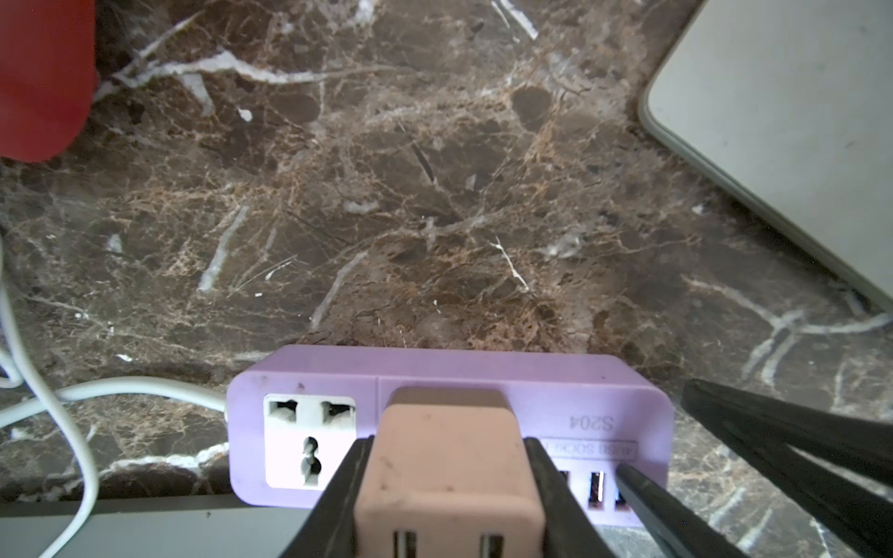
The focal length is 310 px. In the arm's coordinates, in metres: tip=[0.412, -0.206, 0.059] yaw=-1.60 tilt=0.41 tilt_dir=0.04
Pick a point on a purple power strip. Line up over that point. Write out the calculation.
Purple power strip: pixel (596, 413)
Where the gripper would land: (442, 455)
Error right in the picture ≈ 0.053 m
Error up in the picture ≈ 0.007 m
Picture right, in the arm's axes = (cos(yaw), sin(yaw)) = (cos(-1.60), sin(-1.60)) = (-0.029, -1.000)
Picture up, in the arm's axes = (-sin(yaw), cos(yaw)) = (1.000, -0.029)
Move = error right × picture right + error up × picture up = 0.053 × (-0.029, -1.000) + 0.007 × (1.000, -0.029) = (0.005, -0.053) m
Target = tip + move = (0.412, -0.206) + (0.005, -0.053) = (0.417, -0.259) m
Distance to move = √(0.005² + (-0.053)²) = 0.053 m
Lined up to begin with (within 0.02 m)? 0.053 ≥ 0.02, so no
